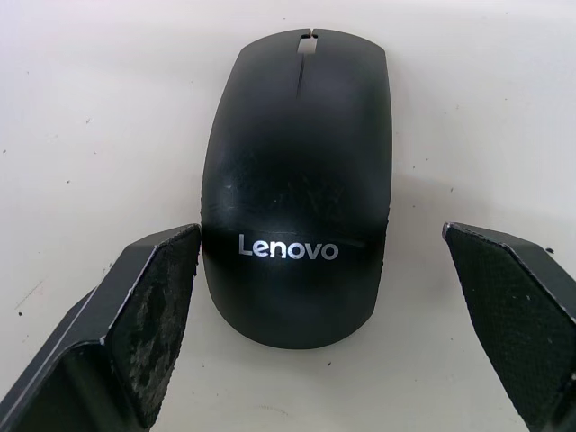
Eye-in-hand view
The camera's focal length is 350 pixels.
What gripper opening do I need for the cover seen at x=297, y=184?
54 millimetres.
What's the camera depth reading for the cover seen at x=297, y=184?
92 millimetres.
